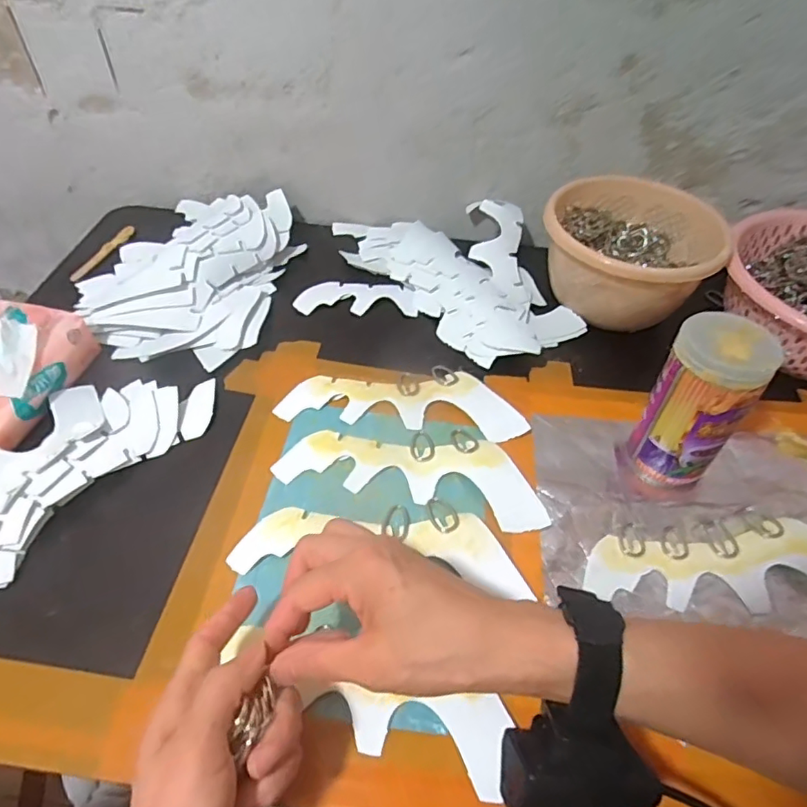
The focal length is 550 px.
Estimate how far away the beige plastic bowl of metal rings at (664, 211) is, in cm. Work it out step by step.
Endpoints: (548, 250), (732, 250)
Physical size: about 19.4 cm
Size in the image = 732 - 548 = 184 px
Distance from the camera = focal length * physical size / size in the image = 550 * 19.4 / 184 = 58.0 cm
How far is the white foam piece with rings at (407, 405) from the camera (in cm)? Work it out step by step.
Endpoints: (279, 403), (530, 427)
Physical size: about 23.4 cm
Size in the image = sqrt((530 - 279)^2 + (427 - 403)^2) = 252 px
Distance from the camera = focal length * physical size / size in the image = 550 * 23.4 / 252 = 51.1 cm
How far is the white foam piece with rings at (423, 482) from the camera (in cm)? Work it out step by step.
Endpoints: (277, 460), (550, 520)
Physical size: about 23.3 cm
Size in the image = sqrt((550 - 277)^2 + (520 - 460)^2) = 280 px
Distance from the camera = focal length * physical size / size in the image = 550 * 23.3 / 280 = 45.8 cm
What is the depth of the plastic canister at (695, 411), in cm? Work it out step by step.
Endpoints: (750, 320), (641, 483)
Physical size: about 15.4 cm
Size in the image = sqrt((750 - 641)^2 + (483 - 320)^2) = 196 px
Distance from the camera = focal length * physical size / size in the image = 550 * 15.4 / 196 = 43.2 cm
